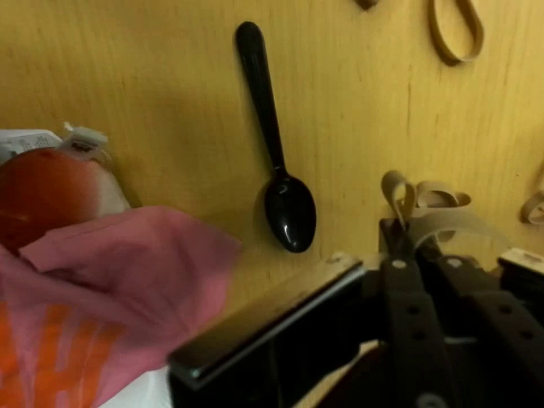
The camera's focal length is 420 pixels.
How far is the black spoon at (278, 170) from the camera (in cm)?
27.5
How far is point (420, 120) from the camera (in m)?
0.281
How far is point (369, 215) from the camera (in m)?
0.311
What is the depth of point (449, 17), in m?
0.253
